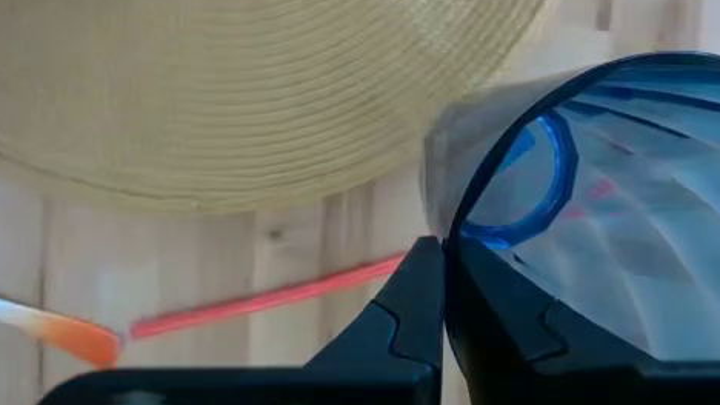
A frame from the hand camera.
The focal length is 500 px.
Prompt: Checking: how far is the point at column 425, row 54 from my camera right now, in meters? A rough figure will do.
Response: 0.24

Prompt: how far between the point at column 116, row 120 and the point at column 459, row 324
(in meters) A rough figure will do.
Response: 0.20

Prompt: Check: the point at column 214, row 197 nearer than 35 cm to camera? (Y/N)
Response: Y

